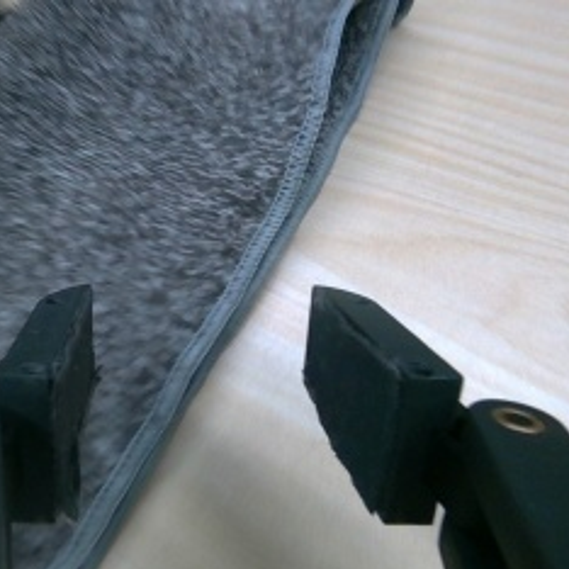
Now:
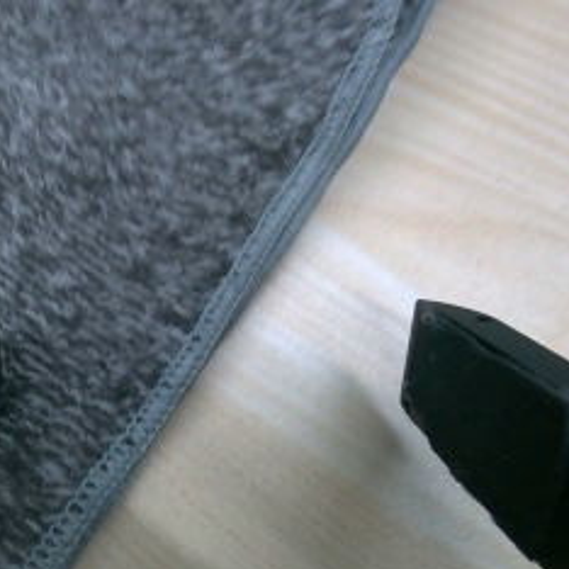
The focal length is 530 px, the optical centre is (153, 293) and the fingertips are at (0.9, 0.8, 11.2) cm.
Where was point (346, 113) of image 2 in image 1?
[300, 168]
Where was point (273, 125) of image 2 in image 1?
[248, 183]
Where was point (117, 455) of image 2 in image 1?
[147, 431]
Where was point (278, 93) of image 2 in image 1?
[249, 160]
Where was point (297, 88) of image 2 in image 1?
[263, 155]
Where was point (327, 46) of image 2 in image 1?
[281, 122]
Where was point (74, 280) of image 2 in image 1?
[104, 308]
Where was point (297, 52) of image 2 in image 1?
[261, 129]
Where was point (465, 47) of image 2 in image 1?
[401, 107]
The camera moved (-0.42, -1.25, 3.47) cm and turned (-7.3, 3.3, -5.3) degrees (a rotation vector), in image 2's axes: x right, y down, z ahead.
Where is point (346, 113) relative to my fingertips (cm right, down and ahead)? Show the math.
In image 1: (300, 168)
Lens distortion: small
Without the rotation = (300, 168) rotated by (7.3, -3.3, 5.3) degrees = (287, 110)
Disparity in x = 287 − 346 = -59 px
Pixels from centre = 287 − 153 = 134 px
Depth = (focal length × move right − pixels from centre × move ahead) ÷ disparity = (530 × (-0.42) − 134 × 3.47) ÷ (-59) = (-222.6 − 464.98) ÷ (-59) = -687.58 ÷ (-59) = 11.7 cm
Right of the camera = (x − centre x) × depth ÷ focal length = (346 − 153) × 11.7 ÷ 530 = 4.3 cm
Down from the camera = (y − centre y) × depth ÷ focal length = (113 − 293) × 11.7 ÷ 530 = -4.0 cm
From the fingertips = (right, down, depth) − fingertips = (4.3, -4.0, 11.7) − (0.9, 0.8, 11.2) = (3.4, -4.8, 0.5) cm
Between the fingers? no
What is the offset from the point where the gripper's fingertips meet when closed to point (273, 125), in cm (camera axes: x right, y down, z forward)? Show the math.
In image 1: (248, 183)
Lens distortion: small
Without the rotation = (248, 183) rotated by (7.3, -3.3, 5.3) degrees = (233, 120)
Disparity in x = 233 − 273 = -40 px
Pixels from centre = 233 − 153 = 80 px
Depth = (focal length × move right − pixels from centre × move ahead) ÷ disparity = (530 × (-0.42) − 80 × 3.47) ÷ (-40) = (-222.6 − 277.6) ÷ (-40) = -500.2 ÷ (-40) = 12.5 cm
Right of the camera = (x − centre x) × depth ÷ focal length = (273 − 153) × 12.5 ÷ 530 = 2.8 cm
Down from the camera = (y − centre y) × depth ÷ focal length = (125 − 293) × 12.5 ÷ 530 = -4.0 cm
From the fingertips = (right, down, depth) − fingertips = (2.8, -4.0, 12.5) − (0.9, 0.8, 11.2) = (1.9, -4.8, 1.3) cm
Between the fingers? no
